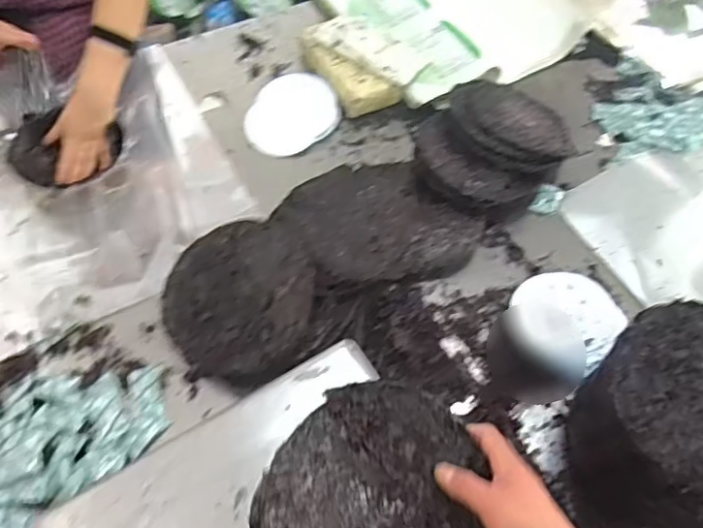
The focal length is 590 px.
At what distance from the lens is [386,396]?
536 millimetres

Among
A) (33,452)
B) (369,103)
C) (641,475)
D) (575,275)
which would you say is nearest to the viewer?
(641,475)

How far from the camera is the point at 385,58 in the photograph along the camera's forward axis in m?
0.987

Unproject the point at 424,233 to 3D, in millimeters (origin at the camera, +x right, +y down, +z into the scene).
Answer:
(101, -42, 826)

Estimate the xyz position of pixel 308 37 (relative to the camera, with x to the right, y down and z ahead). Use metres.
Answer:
(-0.075, -0.403, 1.038)

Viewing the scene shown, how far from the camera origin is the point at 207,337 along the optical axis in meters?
0.732

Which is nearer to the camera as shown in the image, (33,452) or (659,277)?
(33,452)

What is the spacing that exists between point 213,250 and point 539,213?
0.479 metres

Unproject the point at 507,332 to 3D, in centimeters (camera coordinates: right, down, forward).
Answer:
(20.7, 9.1, 79.1)

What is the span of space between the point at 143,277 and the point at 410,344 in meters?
0.383

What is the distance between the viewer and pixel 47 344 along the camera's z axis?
77.3cm

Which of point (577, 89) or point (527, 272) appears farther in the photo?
point (577, 89)

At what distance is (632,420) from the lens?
1.773ft

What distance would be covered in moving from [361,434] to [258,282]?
28.7cm

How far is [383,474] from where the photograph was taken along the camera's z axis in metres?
0.510

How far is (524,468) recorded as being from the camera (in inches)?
19.25

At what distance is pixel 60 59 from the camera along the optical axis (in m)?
1.029

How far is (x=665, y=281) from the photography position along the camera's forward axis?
0.830 metres

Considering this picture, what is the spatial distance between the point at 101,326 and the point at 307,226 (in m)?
0.304

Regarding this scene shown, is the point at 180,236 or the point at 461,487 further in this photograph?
the point at 180,236

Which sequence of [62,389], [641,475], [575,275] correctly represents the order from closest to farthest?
1. [641,475]
2. [62,389]
3. [575,275]

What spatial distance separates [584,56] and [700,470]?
0.833 metres

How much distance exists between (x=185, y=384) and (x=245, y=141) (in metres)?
0.409
